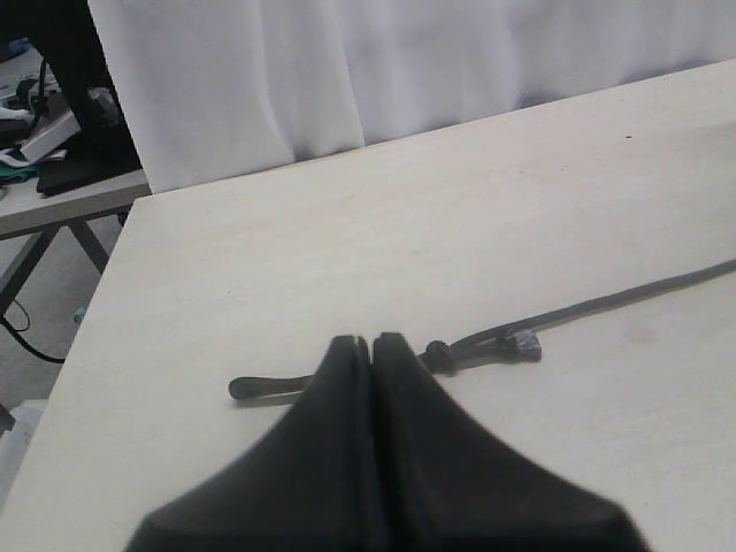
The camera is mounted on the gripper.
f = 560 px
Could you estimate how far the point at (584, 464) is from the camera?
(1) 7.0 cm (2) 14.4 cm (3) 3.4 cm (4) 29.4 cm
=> 4
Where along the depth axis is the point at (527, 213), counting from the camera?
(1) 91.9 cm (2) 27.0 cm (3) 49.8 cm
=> 3
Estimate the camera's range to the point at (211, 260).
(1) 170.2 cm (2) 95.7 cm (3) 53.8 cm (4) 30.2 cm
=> 3
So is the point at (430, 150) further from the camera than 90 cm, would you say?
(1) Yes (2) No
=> 2
